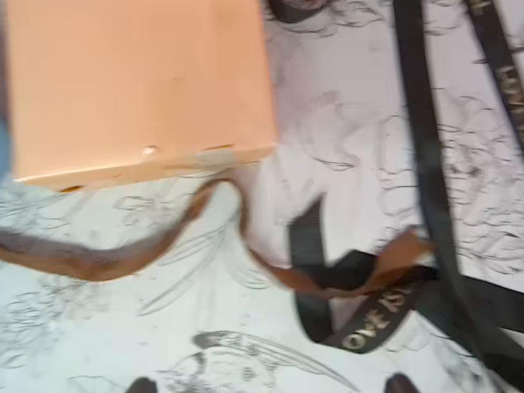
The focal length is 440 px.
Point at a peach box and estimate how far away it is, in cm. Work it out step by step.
Pixel: (137, 56)
Opposite edges: (6, 14), (259, 1)
Apparent size = sqrt((259 - 6)**2 + (14 - 1)**2) = 253 px
True size ~ 12.5 cm
Distance = focal length * true size / apparent size = 440 * 12.5 / 253 = 21.7 cm
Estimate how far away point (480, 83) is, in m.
0.33
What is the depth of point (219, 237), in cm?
28.2
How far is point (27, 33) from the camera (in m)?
0.22
